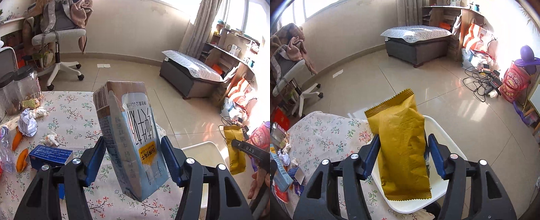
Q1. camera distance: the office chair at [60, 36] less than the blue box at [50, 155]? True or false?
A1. false

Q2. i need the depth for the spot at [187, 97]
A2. approx. 43.6 inches

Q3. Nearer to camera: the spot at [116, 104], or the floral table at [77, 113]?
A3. the spot at [116, 104]

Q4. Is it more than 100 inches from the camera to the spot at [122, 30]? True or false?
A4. false

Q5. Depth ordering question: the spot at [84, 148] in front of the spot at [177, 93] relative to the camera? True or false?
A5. true

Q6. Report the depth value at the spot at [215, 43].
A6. approx. 53.7 inches

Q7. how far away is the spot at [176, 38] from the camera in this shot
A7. approx. 57.5 inches

